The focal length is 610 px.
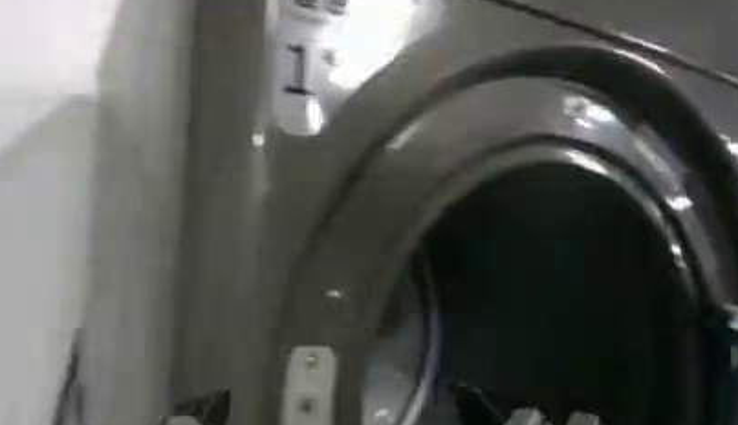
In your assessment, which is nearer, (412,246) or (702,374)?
(412,246)

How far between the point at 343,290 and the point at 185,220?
117mm

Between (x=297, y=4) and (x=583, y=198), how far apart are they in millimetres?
312

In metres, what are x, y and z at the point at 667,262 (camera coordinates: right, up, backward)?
(0.287, -0.050, -0.604)

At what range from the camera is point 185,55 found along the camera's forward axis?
1.393 feet

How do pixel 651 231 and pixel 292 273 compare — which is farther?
pixel 651 231

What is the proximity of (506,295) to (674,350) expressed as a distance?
0.186m

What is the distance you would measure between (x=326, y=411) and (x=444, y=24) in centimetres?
29.7

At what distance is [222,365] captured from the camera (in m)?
0.375

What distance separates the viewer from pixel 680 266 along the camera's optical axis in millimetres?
606

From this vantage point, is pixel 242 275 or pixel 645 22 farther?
pixel 645 22

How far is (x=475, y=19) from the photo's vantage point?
488mm

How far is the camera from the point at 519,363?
594 mm

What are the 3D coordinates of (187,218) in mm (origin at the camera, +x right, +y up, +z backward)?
(-120, -4, -393)

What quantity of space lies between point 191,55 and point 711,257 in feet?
1.718

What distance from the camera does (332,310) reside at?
1.353ft

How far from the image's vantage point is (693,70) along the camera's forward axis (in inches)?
25.56

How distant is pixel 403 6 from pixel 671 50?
315mm

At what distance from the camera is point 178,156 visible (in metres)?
0.415

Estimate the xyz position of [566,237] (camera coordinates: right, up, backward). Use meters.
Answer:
(0.188, -0.025, -0.596)

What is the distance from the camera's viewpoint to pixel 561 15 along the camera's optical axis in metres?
0.538
